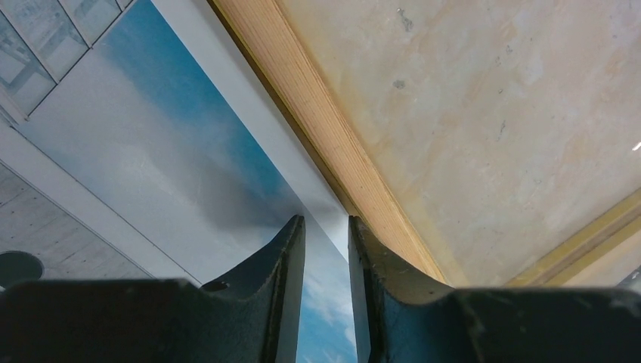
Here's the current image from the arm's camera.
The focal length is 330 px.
From point <459, 89>, how far is point <415, 104> in mm?

Roughly 24 millimetres.

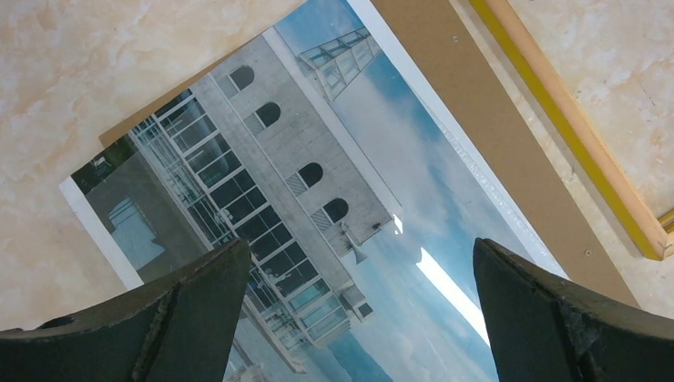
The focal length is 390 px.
From point <79, 124>, how far is point <239, 347> in mm?

Roughly 230 millimetres.

